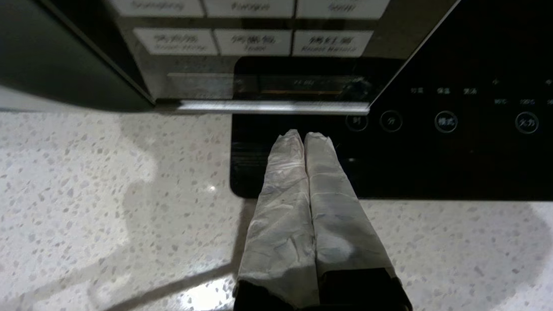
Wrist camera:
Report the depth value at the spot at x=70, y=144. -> 19.0 cm
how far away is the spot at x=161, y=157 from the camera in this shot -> 18.9 cm
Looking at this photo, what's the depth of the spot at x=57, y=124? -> 19.2 cm
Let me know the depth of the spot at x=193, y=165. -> 18.8 cm
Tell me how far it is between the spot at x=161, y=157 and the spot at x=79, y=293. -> 8.6 cm
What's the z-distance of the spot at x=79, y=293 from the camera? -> 17.6 cm
